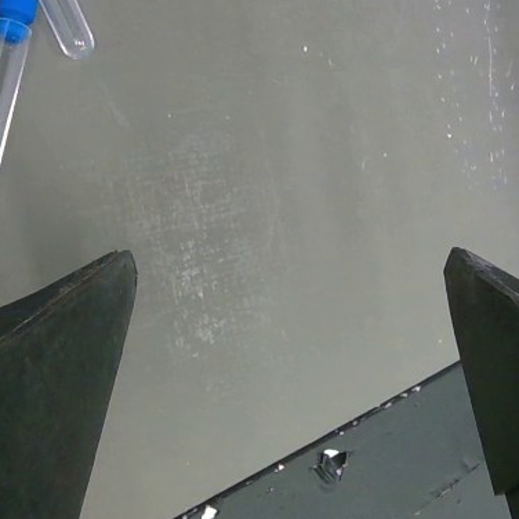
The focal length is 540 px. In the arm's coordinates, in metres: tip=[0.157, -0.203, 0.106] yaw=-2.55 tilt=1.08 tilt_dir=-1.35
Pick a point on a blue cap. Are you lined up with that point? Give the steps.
Blue cap: pixel (18, 4)
Where the gripper would land if it went straight down: (164, 259)
Offset right in the picture: about -0.063 m
Offset up in the picture: about 0.091 m
Picture right, in the arm's axes = (cos(yaw), sin(yaw)) = (cos(-2.55), sin(-2.55)) = (-0.830, -0.558)
Picture up, in the arm's axes = (-sin(yaw), cos(yaw)) = (0.558, -0.830)
Move = offset right * picture right + offset up * picture up = -0.063 * (-0.830, -0.558) + 0.091 * (0.558, -0.830) = (0.103, -0.040) m
Goal = tip + move = (0.157, -0.203) + (0.103, -0.040) = (0.260, -0.243) m
Distance to move = sqrt(0.103^2 + (-0.040)^2) = 0.110 m
Lined up (within 0.02 m)? 0.110 >= 0.02, so no
